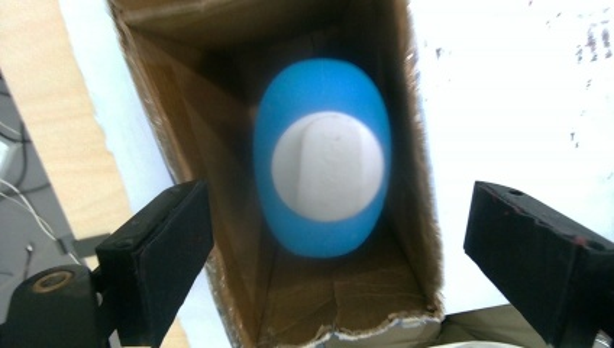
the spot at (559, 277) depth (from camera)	2.5 in
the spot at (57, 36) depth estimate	11.1 in
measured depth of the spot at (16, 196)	40.2 in
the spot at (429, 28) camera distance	10.2 in
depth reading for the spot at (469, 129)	11.0 in
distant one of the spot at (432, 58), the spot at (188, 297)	The spot at (188, 297)
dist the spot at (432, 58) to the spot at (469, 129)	2.8 in
